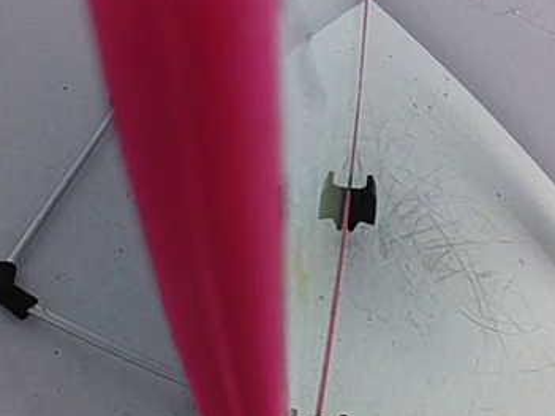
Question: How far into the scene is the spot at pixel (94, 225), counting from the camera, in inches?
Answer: Roughly 9.7 inches from the viewpoint.

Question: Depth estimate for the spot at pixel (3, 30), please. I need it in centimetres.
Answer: Close to 28.5 centimetres.

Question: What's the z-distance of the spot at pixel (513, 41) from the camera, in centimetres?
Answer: It's about 60.5 centimetres away.

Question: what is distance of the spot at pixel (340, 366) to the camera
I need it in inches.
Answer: 10.8 inches or so.

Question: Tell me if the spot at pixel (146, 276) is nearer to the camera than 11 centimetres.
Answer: No

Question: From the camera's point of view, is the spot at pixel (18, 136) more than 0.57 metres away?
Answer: No

